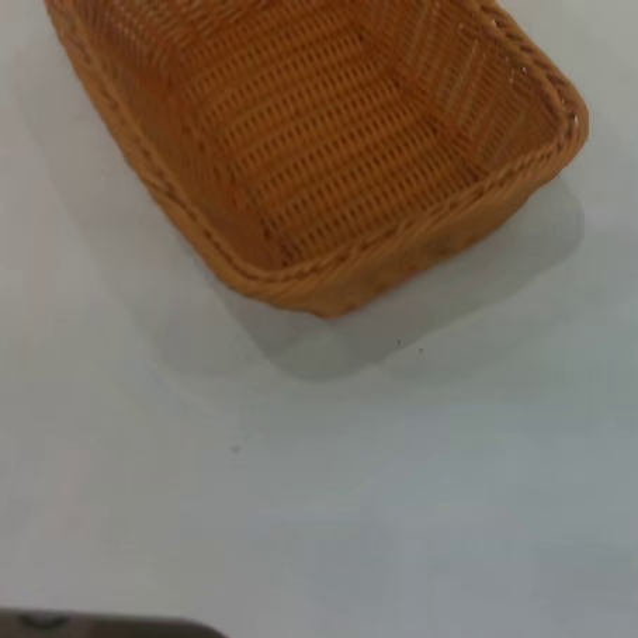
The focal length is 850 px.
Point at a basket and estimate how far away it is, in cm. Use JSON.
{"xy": [329, 146], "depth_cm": 49.5}
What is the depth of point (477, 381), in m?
0.449
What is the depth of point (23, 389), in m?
0.456
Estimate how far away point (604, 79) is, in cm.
53.8
